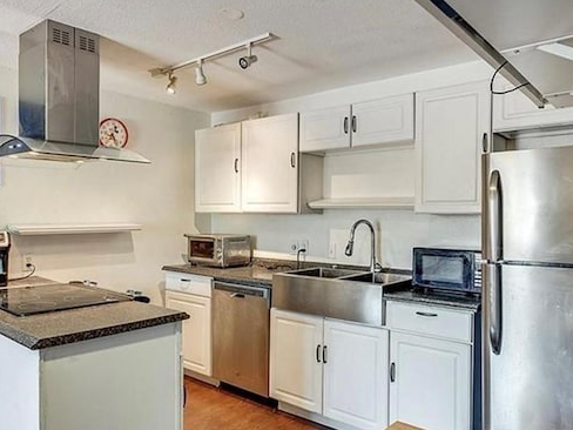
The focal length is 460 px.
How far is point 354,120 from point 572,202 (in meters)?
1.48

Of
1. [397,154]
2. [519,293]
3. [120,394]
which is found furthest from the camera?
[397,154]

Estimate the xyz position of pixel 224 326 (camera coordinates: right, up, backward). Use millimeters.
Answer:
(-458, -821, -3390)

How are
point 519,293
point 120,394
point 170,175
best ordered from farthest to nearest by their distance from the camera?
point 170,175, point 519,293, point 120,394

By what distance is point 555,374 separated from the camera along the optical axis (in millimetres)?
2067

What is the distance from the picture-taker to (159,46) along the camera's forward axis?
8.66ft

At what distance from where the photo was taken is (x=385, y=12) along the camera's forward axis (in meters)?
2.25

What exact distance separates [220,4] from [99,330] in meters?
1.51

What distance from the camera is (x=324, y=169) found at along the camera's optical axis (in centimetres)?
370

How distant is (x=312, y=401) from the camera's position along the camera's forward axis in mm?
2942

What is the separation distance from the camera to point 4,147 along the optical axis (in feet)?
7.38

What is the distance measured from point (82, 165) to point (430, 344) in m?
2.69

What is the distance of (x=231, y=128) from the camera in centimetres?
385

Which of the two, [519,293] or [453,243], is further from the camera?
[453,243]

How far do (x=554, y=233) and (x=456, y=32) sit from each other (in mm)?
1507

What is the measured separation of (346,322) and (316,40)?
64.6 inches

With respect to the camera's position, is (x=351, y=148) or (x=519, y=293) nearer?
(x=519, y=293)

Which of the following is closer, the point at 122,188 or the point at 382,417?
the point at 382,417

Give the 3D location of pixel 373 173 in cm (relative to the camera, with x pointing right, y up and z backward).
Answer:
(64, 30, -344)

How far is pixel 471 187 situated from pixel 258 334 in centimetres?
166

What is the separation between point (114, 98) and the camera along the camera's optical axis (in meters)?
3.62

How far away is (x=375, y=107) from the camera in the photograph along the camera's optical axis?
3083 millimetres

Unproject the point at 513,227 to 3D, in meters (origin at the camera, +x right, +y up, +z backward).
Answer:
(1.03, -0.06, -2.17)
